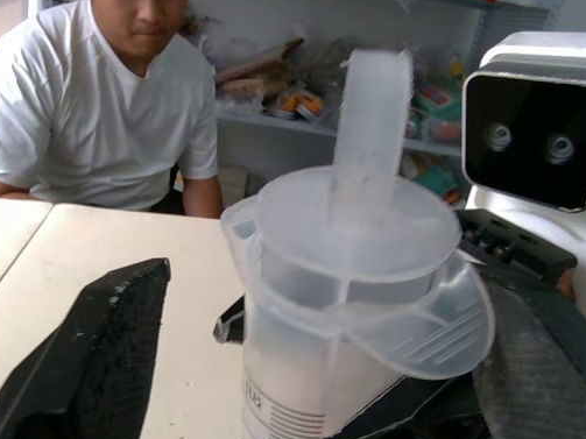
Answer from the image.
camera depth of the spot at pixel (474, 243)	149 millimetres
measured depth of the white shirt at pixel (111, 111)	844 millimetres
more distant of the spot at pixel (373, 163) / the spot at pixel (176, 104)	The spot at pixel (176, 104)
